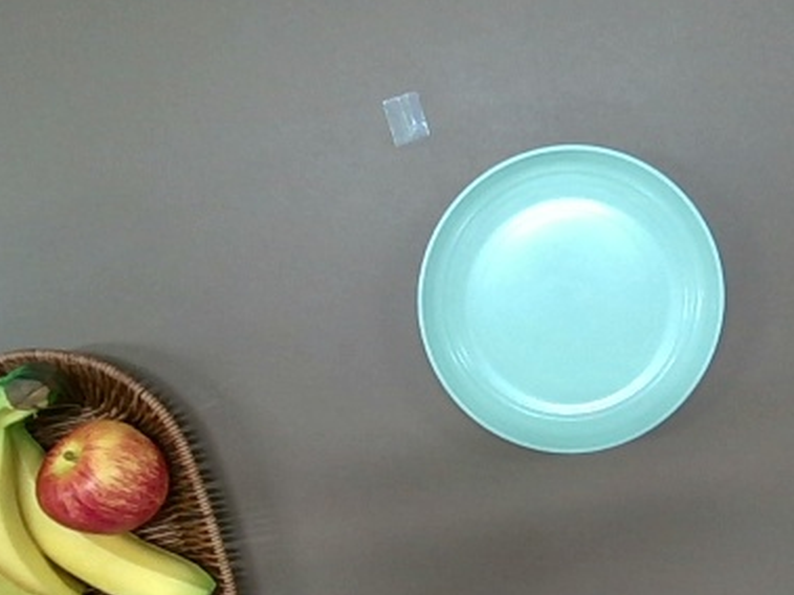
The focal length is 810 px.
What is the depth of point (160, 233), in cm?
54.3
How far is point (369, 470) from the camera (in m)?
0.567
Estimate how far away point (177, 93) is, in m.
0.526
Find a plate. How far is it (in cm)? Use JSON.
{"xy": [568, 281], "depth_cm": 53.8}
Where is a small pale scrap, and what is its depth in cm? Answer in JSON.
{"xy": [405, 114], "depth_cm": 52.4}
